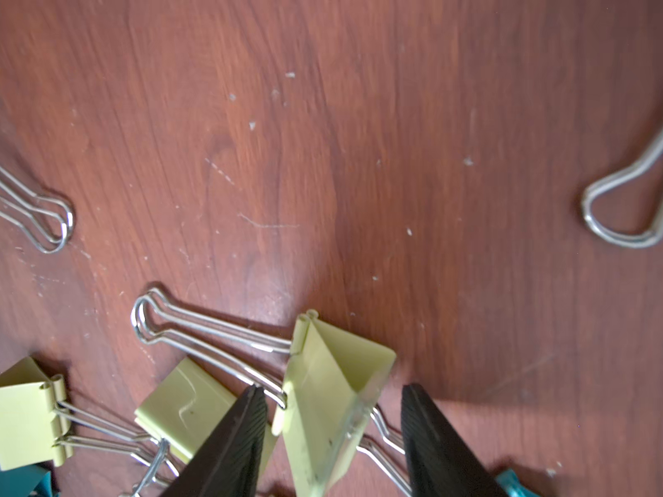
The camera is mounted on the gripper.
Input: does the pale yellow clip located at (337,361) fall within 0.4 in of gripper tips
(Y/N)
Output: N.
